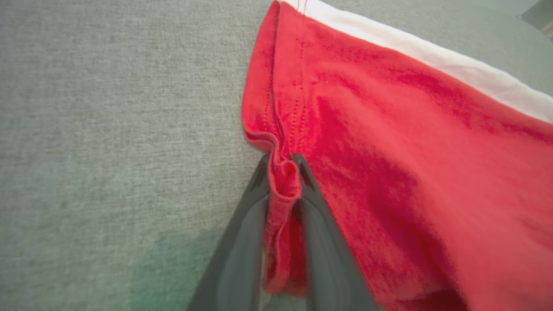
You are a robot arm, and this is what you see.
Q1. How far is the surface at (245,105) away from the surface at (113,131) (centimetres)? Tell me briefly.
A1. It's about 5.7cm.

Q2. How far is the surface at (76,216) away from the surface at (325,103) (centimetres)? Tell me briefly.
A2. It's about 11.4cm.

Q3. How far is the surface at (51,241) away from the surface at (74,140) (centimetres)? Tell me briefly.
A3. It's about 3.7cm.

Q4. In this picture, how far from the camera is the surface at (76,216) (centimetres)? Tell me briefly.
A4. Roughly 7.1cm from the viewpoint.

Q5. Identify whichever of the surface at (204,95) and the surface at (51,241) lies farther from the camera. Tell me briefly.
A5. It's the surface at (204,95).

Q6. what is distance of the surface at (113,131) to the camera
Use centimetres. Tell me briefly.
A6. Depth: 8.4cm.

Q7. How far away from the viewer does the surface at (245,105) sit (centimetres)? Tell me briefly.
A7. Its depth is about 10.4cm.

